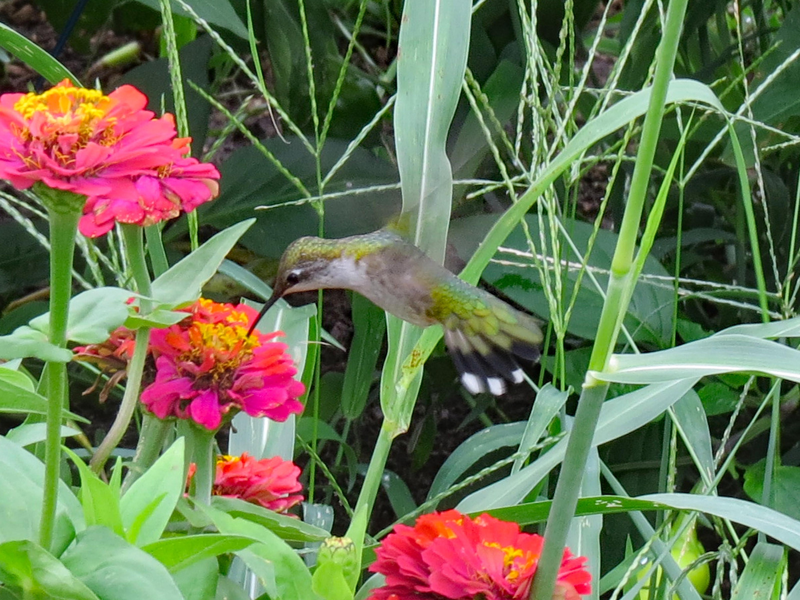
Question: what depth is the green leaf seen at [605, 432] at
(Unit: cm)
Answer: 49.3

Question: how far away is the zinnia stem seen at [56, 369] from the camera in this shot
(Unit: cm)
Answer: 34.0

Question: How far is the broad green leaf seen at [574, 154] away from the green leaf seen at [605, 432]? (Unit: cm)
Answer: 14.9

